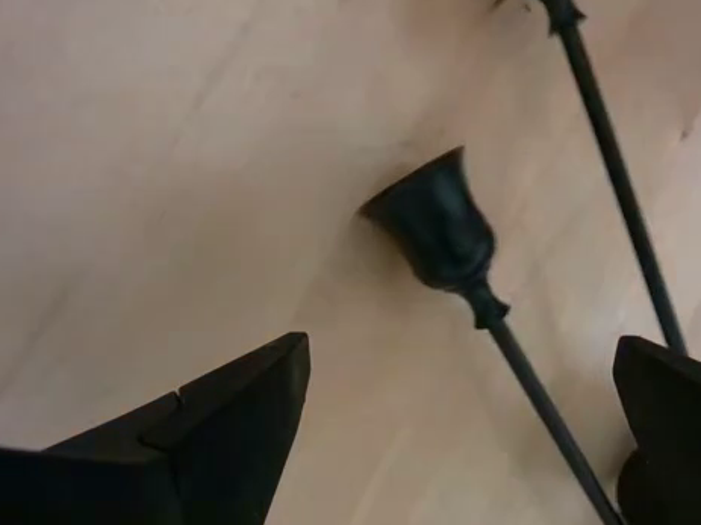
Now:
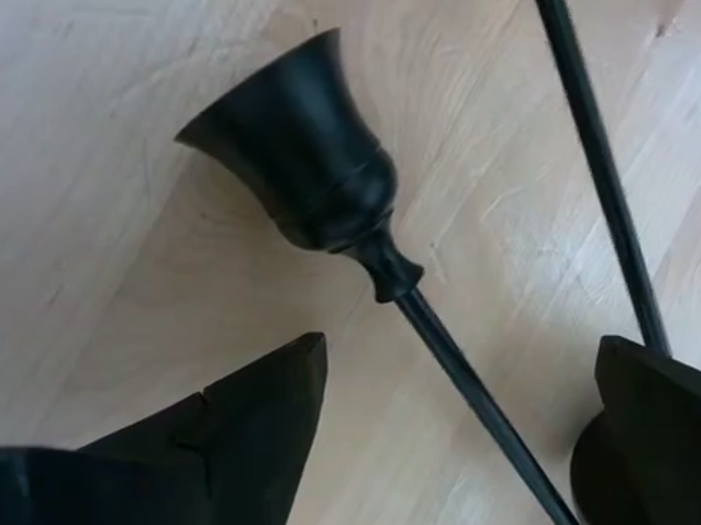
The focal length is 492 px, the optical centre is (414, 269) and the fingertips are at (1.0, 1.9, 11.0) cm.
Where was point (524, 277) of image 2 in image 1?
[578, 325]
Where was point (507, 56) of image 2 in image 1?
[566, 153]
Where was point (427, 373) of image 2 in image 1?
[500, 396]
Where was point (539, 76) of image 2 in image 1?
[590, 169]
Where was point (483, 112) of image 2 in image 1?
[548, 196]
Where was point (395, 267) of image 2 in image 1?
[490, 304]
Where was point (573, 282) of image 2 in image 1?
[617, 330]
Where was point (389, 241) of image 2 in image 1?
[487, 286]
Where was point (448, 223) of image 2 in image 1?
[521, 279]
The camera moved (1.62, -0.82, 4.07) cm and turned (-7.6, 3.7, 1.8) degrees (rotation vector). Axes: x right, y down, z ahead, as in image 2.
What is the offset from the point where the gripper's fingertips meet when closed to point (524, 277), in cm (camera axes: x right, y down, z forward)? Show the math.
In image 1: (578, 325)
Lens distortion: small
Without the rotation = (578, 325) rotated by (7.6, -3.7, -1.8) degrees = (543, 254)
Parallax in y = 254 − 277 = -23 px
Pixels from centre = 254 − 269 = -15 px
Depth = (focal length × move down − pixels from centre × move ahead) / parallax = (492 × (-0.82) − (-15) × 4.07) / (-23) = (-403.44 − (-61.05)) / (-23) = -342.39 / (-23) = 14.9 cm
Right of the camera = (x − centre x) × depth / focal length = (524 − 414) × 14.9 / 492 = 3.3 cm
Down from the camera = (y − centre y) × depth / focal length = (277 − 269) × 14.9 / 492 = 0.2 cm
From the fingertips = (right, down, depth) − fingertips = (3.3, 0.2, 14.9) − (1.0, 1.9, 11.0) = (2.3, -1.7, 3.9) cm
Between the fingers? no
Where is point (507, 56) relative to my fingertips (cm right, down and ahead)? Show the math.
In image 1: (566, 153)
Lens distortion: small
Without the rotation = (566, 153) rotated by (7.6, -3.7, -1.8) degrees = (533, 80)
Parallax in x = 533 − 507 = 26 px
Pixels from centre = 533 − 414 = 119 px
Depth = (focal length × move right − pixels from centre × move ahead) / parallax = (492 × 1.62 − 119 × 4.07) / 26 = (797.04 − 484.33) / 26 = 312.71 / 26 = 12.0 cm
Right of the camera = (x − centre x) × depth / focal length = (507 − 414) × 12.0 / 492 = 2.3 cm
Down from the camera = (y − centre y) × depth / focal length = (56 − 269) × 12.0 / 492 = -5.2 cm
From the fingertips = (right, down, depth) − fingertips = (2.3, -5.2, 12.0) − (1.0, 1.9, 11.0) = (1.3, -7.1, 1.0) cm
Between the fingers? no
